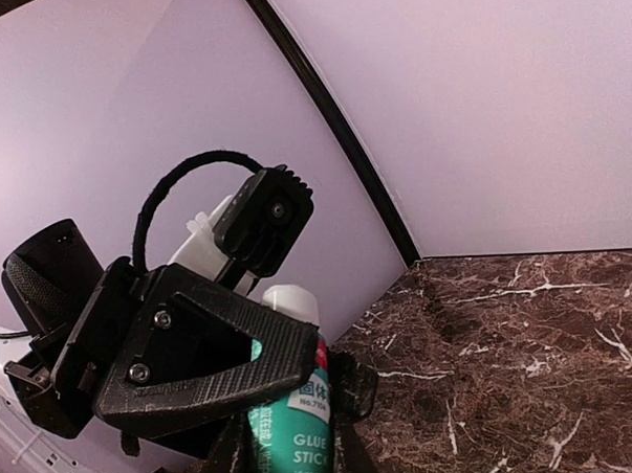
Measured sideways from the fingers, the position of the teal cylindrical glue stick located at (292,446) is 1mm right.
